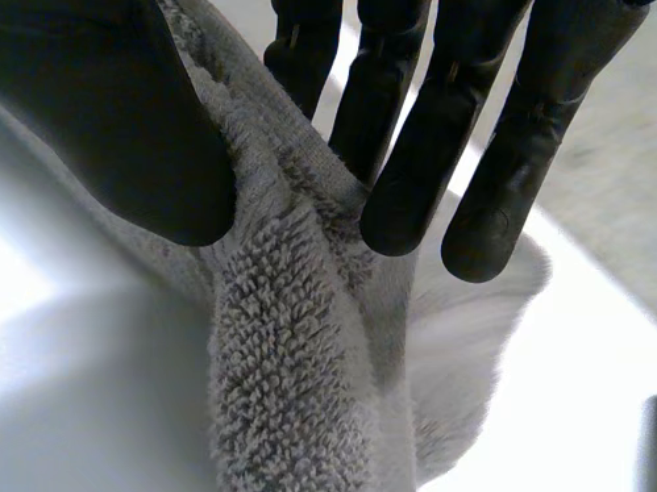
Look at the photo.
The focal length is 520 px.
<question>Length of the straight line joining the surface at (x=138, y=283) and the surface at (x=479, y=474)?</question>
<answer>166 mm.</answer>
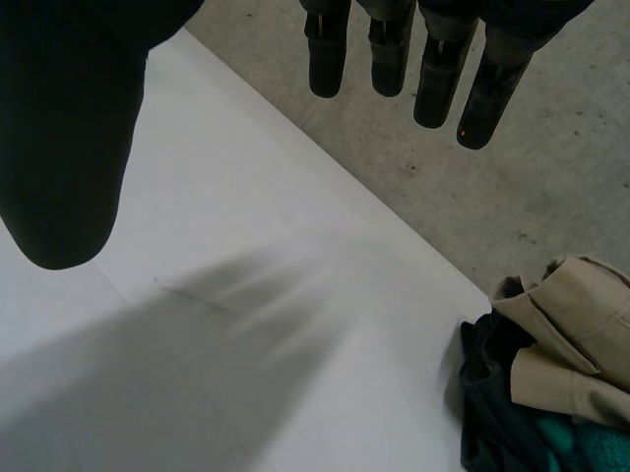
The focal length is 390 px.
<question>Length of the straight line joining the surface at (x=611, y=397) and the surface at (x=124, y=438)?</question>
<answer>242 mm.</answer>
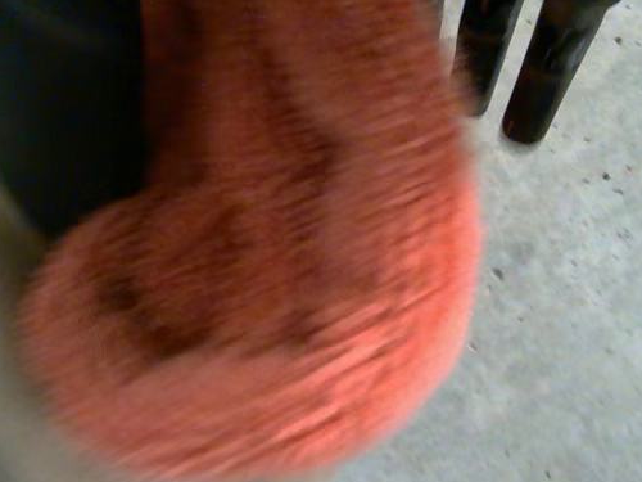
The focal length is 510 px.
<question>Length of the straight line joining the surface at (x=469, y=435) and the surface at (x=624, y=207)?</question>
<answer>285 mm.</answer>
